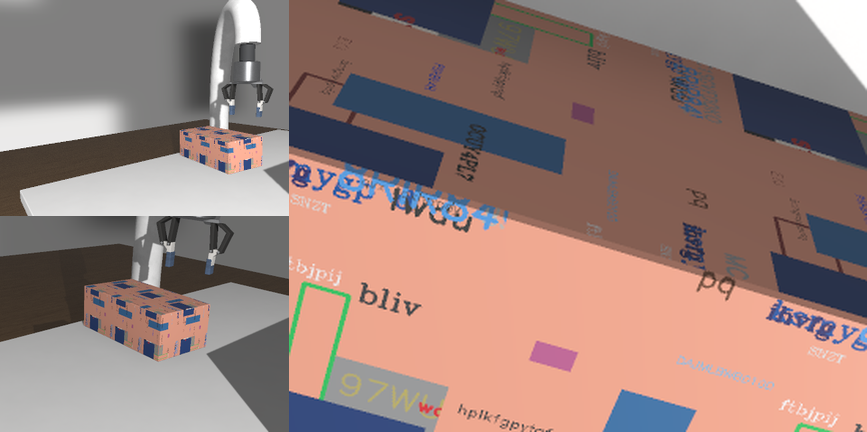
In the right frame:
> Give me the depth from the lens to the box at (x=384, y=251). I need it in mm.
Its depth is about 167 mm.
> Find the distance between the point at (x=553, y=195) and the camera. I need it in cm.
I'd estimate 17.1 cm.
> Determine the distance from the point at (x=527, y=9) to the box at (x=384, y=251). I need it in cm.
approx 9.0 cm
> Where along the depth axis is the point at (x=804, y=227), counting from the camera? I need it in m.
Estimated at 0.190 m.
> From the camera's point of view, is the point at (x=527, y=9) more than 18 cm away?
Yep
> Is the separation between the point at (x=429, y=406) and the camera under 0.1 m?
Nope
